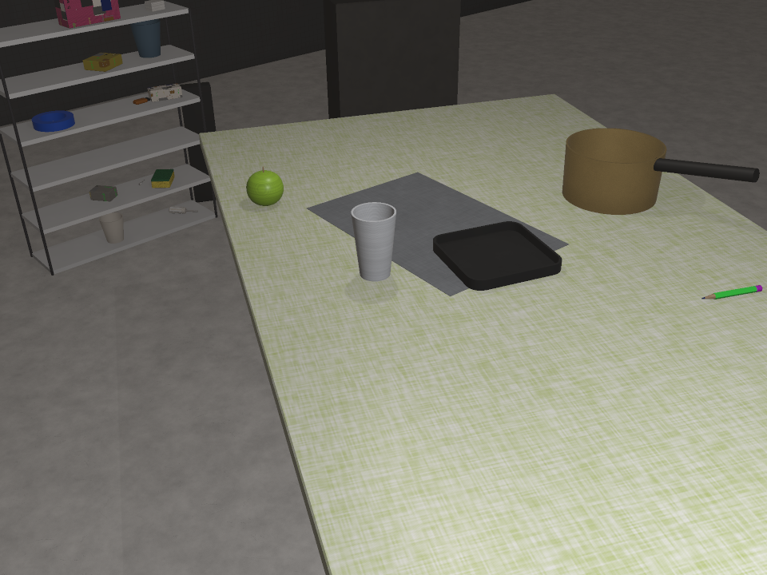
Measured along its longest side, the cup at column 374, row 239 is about 0.1 metres.
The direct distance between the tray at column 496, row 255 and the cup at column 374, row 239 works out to 0.2 metres.
